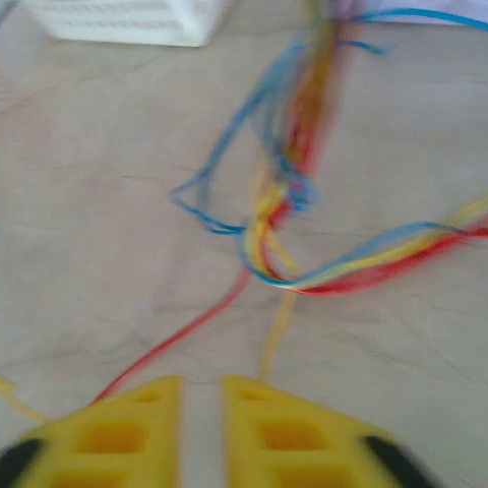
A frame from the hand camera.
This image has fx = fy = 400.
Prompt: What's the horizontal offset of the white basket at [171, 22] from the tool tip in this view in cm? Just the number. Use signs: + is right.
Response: -1.8

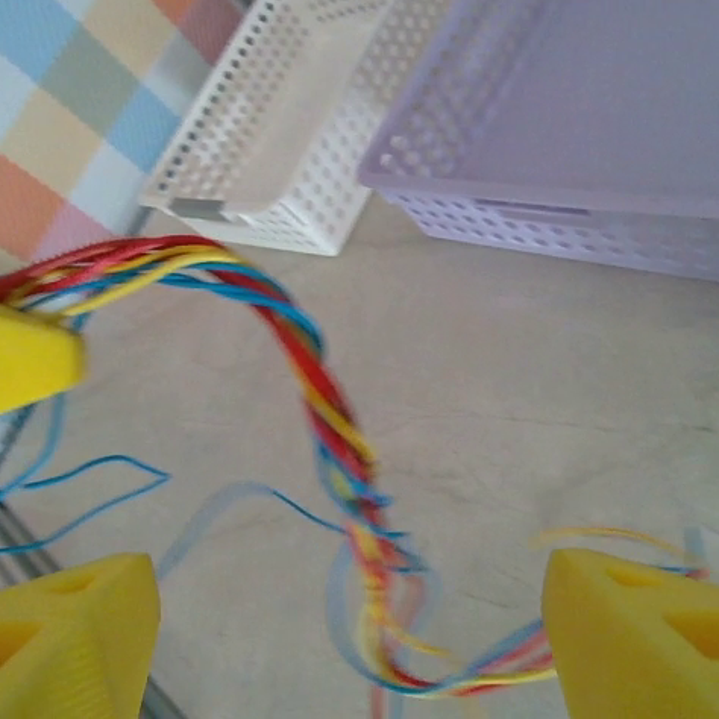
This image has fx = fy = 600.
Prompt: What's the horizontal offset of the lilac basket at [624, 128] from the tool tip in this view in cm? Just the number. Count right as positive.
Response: +18.0

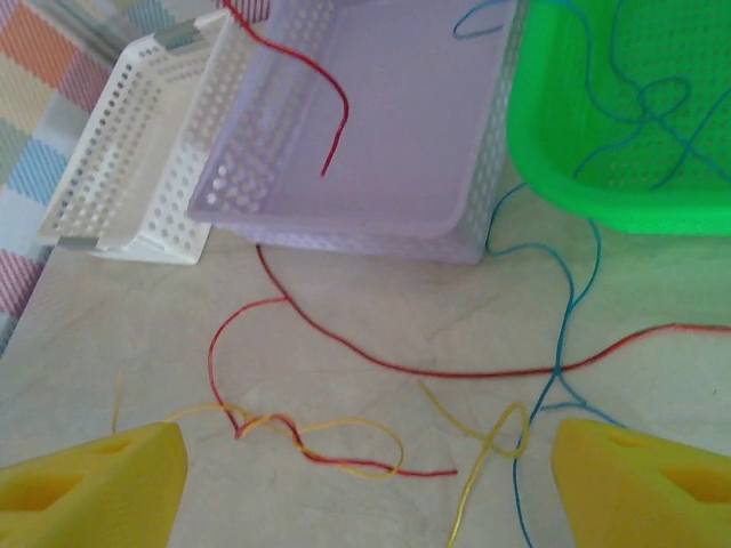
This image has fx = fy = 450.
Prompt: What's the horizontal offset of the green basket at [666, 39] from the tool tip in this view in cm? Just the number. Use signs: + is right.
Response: +22.0

